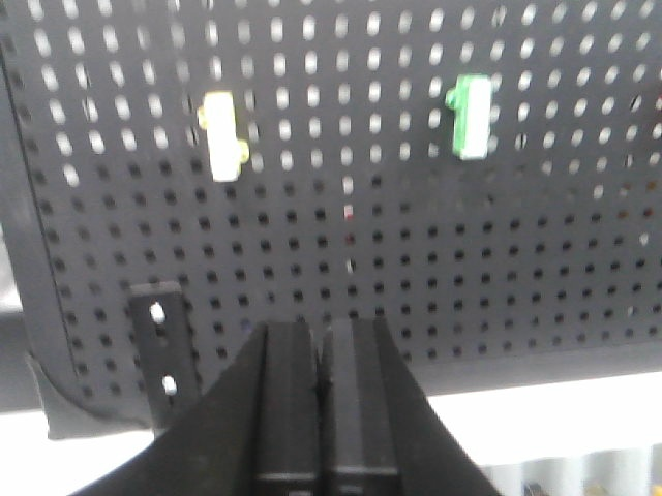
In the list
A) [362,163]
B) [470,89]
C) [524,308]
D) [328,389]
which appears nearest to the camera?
[328,389]

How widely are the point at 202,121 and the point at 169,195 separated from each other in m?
0.044

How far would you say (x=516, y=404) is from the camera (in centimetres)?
32.3

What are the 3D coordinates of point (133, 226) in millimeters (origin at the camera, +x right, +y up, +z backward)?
(-100, 0, -277)

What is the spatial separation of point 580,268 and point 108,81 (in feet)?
0.930

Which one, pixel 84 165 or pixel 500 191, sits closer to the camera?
pixel 84 165

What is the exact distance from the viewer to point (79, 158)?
0.264m

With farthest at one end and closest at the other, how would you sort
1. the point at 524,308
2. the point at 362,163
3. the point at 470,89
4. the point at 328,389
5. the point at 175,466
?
the point at 524,308 > the point at 362,163 > the point at 470,89 > the point at 328,389 > the point at 175,466

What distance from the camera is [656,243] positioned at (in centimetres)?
30.7

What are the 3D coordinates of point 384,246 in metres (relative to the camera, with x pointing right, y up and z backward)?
(0.038, -0.012, -0.292)

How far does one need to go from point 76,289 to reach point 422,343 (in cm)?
20.4

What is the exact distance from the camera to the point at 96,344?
29.5 centimetres

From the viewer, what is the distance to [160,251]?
0.282 m

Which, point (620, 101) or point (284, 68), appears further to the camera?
point (620, 101)

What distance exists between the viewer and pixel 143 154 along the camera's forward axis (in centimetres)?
26.5

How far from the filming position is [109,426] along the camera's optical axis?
30.9 centimetres

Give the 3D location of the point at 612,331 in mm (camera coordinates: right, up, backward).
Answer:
(185, -66, -322)

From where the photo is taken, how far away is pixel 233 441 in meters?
0.069

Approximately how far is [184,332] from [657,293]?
288mm

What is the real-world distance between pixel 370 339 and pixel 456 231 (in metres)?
0.206

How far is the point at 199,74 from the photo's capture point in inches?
10.08

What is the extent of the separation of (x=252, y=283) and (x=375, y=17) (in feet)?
0.516

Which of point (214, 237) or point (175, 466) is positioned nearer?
point (175, 466)
